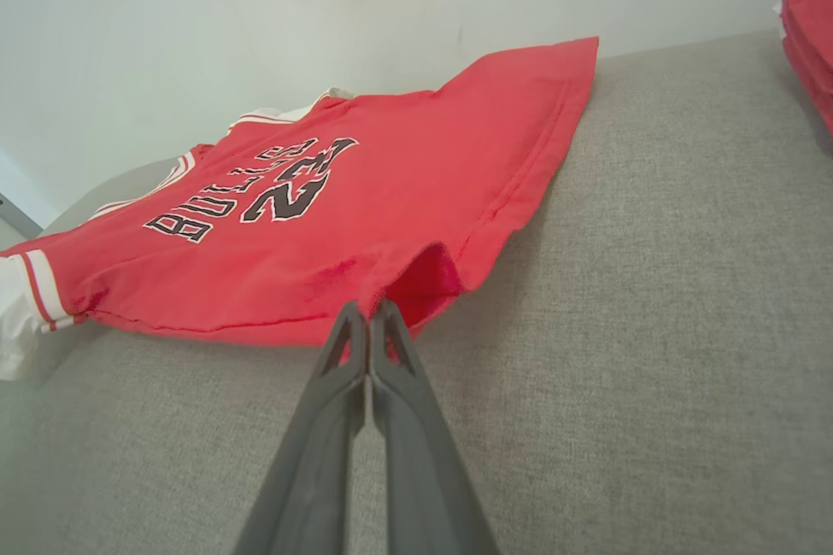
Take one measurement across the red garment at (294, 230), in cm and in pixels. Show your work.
Actual size ~ 33.8 cm
Edge pixels: (35, 295), (560, 164)
Size in pixels = sqrt((560 - 35)**2 + (295 - 164)**2) = 541 px
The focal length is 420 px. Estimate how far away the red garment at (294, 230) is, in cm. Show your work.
Distance from the camera = focal length * actual size / size in pixels = 420 * 33.8 / 541 = 26.2 cm
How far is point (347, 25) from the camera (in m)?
0.502
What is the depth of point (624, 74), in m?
0.281
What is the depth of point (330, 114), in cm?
39.0
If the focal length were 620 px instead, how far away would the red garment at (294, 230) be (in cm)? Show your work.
Distance from the camera = focal length * actual size / size in pixels = 620 * 33.8 / 541 = 38.7 cm
